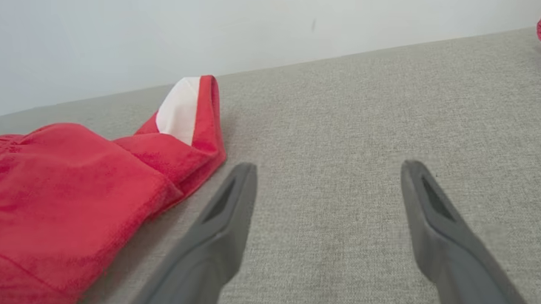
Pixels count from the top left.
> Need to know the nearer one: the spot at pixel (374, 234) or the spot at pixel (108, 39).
the spot at pixel (374, 234)
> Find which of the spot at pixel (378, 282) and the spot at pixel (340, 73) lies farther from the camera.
the spot at pixel (340, 73)
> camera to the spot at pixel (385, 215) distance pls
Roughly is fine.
19 cm
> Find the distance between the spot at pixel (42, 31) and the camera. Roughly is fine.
69 cm
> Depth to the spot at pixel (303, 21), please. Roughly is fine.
56 cm
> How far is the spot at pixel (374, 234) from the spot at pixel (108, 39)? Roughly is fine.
62 cm
